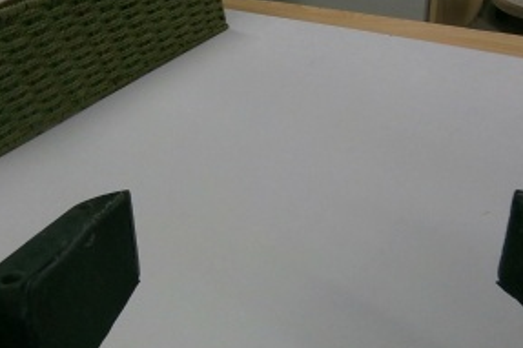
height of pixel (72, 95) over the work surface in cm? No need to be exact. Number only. 2
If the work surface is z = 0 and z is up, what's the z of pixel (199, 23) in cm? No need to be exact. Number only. 3
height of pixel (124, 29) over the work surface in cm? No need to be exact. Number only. 6
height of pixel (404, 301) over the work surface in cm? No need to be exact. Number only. 0
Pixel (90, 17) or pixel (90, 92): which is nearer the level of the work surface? pixel (90, 92)
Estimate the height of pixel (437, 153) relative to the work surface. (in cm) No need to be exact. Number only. 0
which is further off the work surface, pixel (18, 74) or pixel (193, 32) pixel (18, 74)
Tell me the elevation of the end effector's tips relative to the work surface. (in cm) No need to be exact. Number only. 13
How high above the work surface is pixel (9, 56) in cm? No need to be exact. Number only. 8
